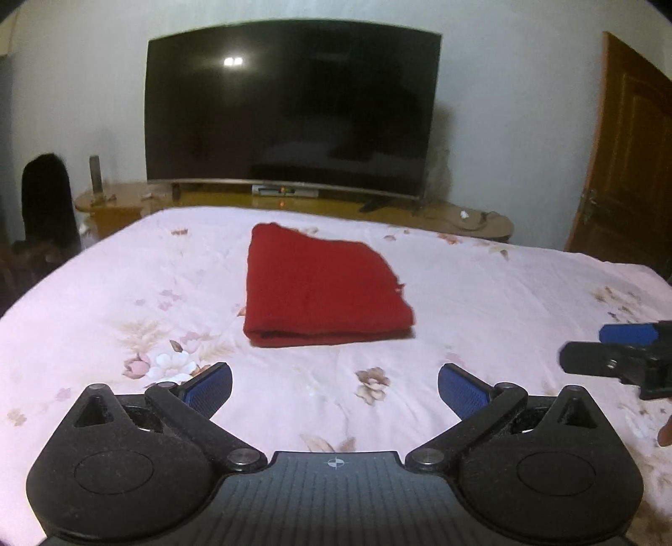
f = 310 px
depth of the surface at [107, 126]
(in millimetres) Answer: roughly 1252 millimetres
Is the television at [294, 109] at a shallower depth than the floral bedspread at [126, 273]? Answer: no
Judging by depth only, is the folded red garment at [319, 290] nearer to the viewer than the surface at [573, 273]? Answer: yes
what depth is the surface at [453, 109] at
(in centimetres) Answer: roughly 121.1 centimetres
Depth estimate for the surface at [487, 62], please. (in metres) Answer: roughly 1.056 metres
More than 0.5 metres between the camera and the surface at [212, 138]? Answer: yes
